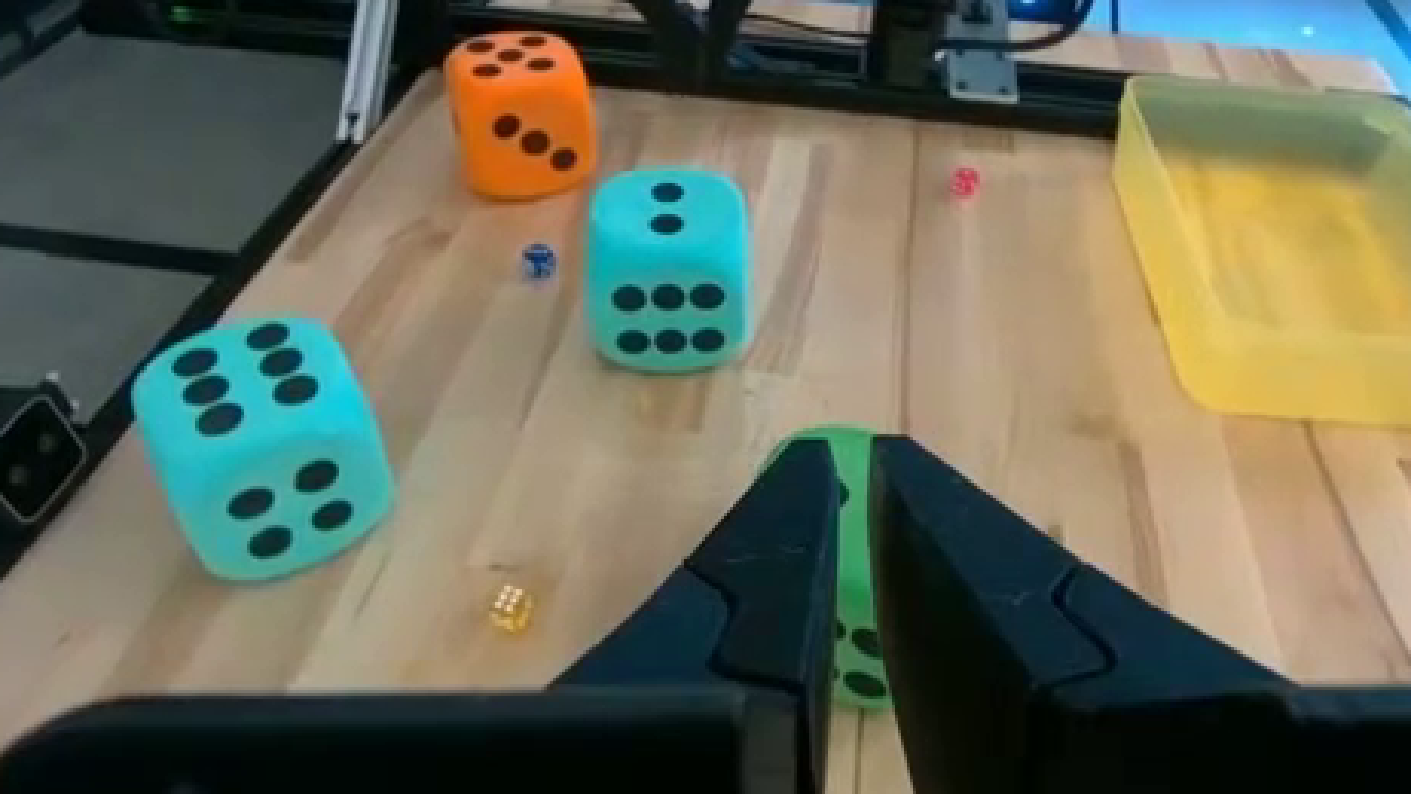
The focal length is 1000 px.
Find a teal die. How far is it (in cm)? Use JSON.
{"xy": [261, 426], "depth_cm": 38.0}
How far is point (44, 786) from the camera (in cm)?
3.4
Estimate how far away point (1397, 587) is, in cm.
44.3
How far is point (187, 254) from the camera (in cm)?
190.0
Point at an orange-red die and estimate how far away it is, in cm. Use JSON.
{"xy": [517, 80], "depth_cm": 58.7}
